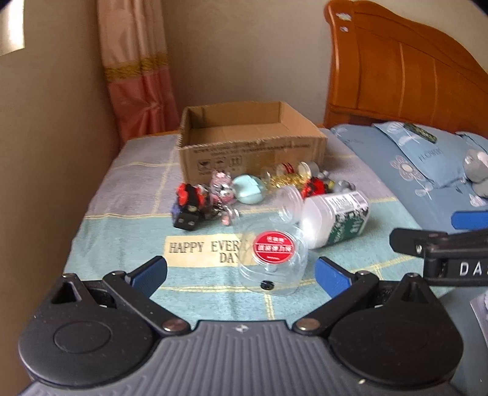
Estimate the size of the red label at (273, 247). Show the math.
Physical span ≈ 4.4 cm
Edge pixels: (252, 247), (294, 247)
Span in the image = 294 − 252 = 42 px
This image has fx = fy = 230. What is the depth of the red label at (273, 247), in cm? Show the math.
Depth = focal length × physical span ÷ span in the image = 230 × 4.4 ÷ 42 = 24.1 cm
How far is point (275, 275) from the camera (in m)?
0.25
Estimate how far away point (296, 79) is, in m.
0.94
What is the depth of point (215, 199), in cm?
33.5
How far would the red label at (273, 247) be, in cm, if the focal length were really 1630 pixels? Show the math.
Depth = focal length × physical span ÷ span in the image = 1630 × 4.4 ÷ 42 = 170.8 cm
